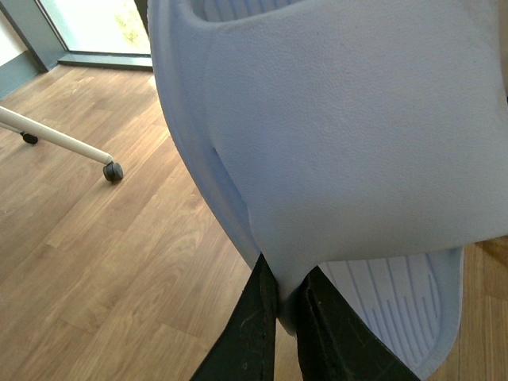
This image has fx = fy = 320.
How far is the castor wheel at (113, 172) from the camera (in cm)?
92.6
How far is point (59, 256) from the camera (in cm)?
80.4
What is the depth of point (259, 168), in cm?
8.3
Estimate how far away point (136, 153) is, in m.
1.051
